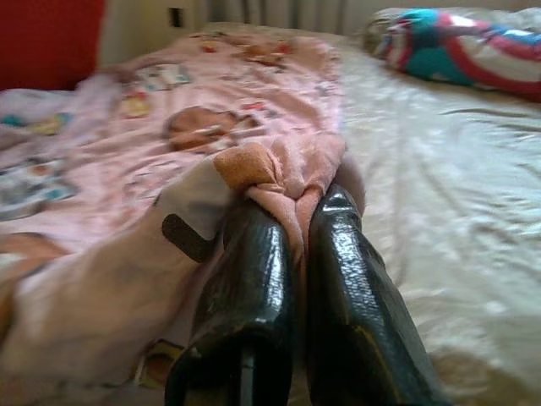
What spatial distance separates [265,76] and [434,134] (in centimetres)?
51.0

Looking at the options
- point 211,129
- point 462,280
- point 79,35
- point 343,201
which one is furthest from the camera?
point 79,35

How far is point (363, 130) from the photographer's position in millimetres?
854

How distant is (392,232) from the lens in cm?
56.9

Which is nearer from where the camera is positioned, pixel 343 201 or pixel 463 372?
pixel 343 201

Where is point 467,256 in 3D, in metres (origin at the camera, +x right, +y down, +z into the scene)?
(0.322, 0.090, 0.540)

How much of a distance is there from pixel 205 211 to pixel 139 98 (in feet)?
2.776

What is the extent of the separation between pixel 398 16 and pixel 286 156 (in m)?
1.334

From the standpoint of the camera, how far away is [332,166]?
3.66 inches

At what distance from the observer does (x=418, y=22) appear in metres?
1.098

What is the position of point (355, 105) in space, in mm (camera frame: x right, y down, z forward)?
(249, -272, 960)

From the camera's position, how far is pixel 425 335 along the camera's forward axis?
0.433m

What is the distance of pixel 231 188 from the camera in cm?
8.6

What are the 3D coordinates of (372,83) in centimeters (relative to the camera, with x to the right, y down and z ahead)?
(34.2, -38.4, 110.2)

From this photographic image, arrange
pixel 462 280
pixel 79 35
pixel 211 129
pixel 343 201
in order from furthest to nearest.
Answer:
1. pixel 79 35
2. pixel 211 129
3. pixel 462 280
4. pixel 343 201

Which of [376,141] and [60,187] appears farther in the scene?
[376,141]

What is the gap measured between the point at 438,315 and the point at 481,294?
85 mm

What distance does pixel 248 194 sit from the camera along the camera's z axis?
8.3 centimetres

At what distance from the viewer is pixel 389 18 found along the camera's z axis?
124.4 cm

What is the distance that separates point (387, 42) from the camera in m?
1.206

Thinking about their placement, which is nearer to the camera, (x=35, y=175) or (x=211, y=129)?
(x=35, y=175)

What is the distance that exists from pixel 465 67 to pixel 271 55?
630 mm

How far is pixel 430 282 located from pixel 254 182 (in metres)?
0.493
